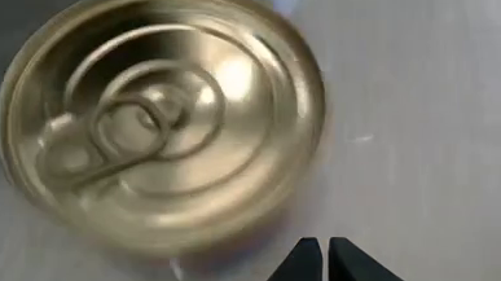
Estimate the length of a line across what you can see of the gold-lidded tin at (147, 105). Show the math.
True size: about 8.3 cm
Edges: (23, 47), (301, 177)
Apparent size = sqrt((301 - 23)^2 + (177 - 47)^2) = 307 px
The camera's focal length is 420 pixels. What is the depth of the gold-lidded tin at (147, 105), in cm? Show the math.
Depth = focal length * true size / apparent size = 420 * 8.3 / 307 = 11.4 cm
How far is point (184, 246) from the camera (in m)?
0.108
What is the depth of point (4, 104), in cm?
10.7
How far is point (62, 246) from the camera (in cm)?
13.6
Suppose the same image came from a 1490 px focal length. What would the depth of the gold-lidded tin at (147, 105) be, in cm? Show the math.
Depth = focal length * true size / apparent size = 1490 * 8.3 / 307 = 40.3 cm
